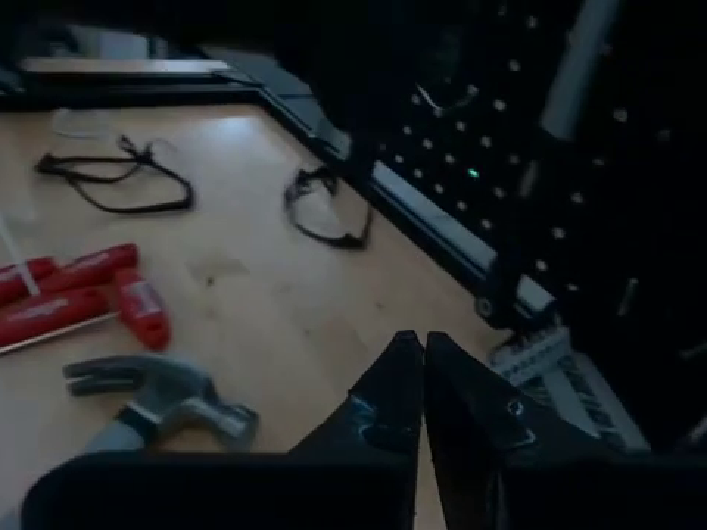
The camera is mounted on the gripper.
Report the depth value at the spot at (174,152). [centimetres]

54.8 centimetres

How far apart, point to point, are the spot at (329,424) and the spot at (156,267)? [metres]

0.358 metres

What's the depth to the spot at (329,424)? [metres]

0.064 metres

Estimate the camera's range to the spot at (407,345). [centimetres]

9.6 centimetres

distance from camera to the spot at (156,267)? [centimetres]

38.7 centimetres

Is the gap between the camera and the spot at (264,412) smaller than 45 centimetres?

yes

